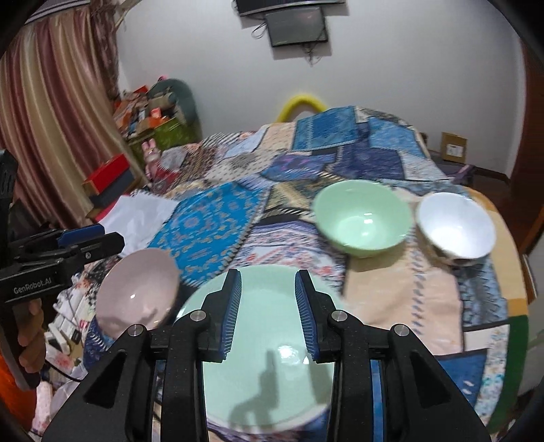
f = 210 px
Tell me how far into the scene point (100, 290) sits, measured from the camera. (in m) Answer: It's 0.243 metres away.
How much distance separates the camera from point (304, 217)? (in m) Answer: Around 0.339 metres.
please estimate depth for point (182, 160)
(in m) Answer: The camera is 1.000 metres from point (182, 160).
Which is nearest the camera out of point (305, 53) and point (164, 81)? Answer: That's point (305, 53).
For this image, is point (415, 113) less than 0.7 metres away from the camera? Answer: no
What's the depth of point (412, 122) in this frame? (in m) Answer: The depth is 1.163 metres.
